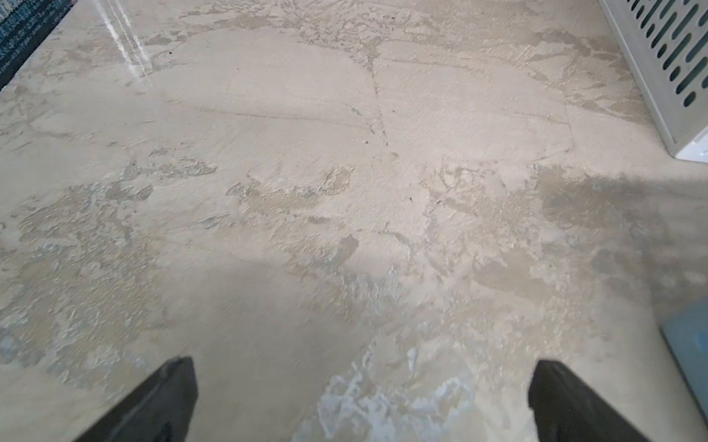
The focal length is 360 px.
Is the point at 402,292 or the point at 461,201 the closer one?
the point at 402,292

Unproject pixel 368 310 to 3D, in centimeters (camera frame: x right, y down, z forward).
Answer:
(0.8, 3.9, 17.9)

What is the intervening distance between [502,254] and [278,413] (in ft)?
0.42

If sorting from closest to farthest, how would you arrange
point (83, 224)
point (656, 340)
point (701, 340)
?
point (701, 340) < point (656, 340) < point (83, 224)

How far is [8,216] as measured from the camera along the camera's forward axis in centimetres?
20.0

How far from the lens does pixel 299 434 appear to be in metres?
0.16

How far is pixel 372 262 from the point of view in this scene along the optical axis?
190 millimetres

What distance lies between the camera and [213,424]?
157 mm

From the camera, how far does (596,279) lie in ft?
0.61

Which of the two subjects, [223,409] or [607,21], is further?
[607,21]

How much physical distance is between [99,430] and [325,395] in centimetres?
9.9

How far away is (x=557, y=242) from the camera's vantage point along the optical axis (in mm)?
196

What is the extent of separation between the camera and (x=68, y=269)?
0.612 ft

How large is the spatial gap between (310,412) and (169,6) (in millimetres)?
317

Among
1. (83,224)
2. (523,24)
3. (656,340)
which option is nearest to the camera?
(656,340)

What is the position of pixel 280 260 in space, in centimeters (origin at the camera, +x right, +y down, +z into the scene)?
(-3.8, 1.8, 19.0)

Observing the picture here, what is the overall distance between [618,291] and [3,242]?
31.6 cm

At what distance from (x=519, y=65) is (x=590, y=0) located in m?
0.13

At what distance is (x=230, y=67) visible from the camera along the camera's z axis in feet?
0.86

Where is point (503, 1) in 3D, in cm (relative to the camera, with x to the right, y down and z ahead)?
(14.4, -19.6, 31.3)

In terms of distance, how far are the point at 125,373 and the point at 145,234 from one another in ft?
0.21

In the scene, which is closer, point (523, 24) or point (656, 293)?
point (656, 293)

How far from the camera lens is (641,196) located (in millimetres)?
211
